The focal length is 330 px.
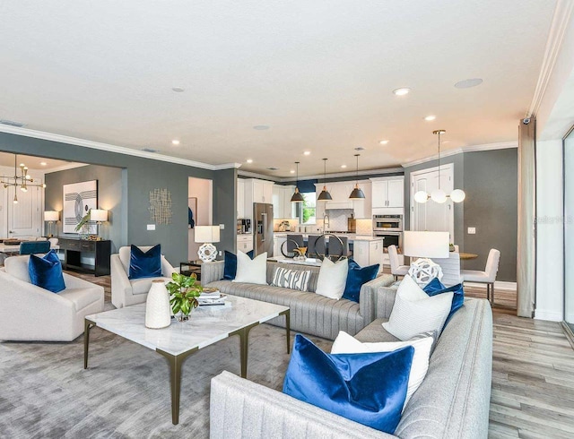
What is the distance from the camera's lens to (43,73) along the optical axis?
10.0 ft

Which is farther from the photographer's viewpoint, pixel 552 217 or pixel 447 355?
pixel 552 217

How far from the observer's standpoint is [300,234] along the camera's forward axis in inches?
353

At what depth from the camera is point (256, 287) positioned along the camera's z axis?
13.6 feet

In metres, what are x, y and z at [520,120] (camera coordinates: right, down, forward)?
(3.08, -1.31, 4.38)

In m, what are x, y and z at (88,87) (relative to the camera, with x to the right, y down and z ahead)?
(-2.03, -1.35, 3.40)

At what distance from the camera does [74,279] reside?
4.02 m

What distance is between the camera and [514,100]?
3.76 meters

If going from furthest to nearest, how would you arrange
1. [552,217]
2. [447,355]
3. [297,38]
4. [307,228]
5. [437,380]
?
1. [307,228]
2. [552,217]
3. [297,38]
4. [447,355]
5. [437,380]

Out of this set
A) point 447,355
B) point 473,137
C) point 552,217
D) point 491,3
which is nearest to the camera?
point 447,355

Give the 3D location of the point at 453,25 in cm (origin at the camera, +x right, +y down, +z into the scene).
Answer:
(116, -136, 232)

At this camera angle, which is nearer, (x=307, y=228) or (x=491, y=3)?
(x=491, y=3)

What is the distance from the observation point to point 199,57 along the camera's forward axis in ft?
9.09

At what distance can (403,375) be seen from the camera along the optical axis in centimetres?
109

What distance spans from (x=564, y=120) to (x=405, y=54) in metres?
1.94

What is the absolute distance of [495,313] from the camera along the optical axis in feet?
14.8

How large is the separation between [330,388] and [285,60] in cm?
257

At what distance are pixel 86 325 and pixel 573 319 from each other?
4.91m

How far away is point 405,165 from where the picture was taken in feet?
25.8

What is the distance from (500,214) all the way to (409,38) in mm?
4653

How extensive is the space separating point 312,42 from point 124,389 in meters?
2.95

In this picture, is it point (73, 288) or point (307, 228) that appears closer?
point (73, 288)

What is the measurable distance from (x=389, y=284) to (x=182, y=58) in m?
2.85
